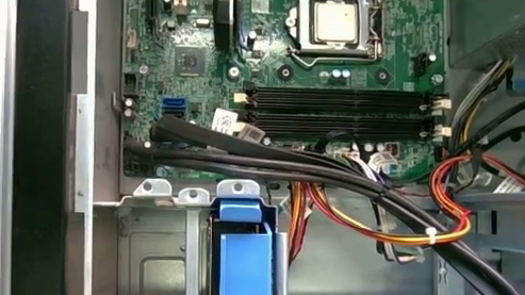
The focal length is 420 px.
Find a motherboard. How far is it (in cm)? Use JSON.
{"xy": [299, 44], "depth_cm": 31.6}
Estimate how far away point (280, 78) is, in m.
0.317
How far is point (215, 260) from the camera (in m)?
0.171
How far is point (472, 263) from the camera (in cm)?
23.2
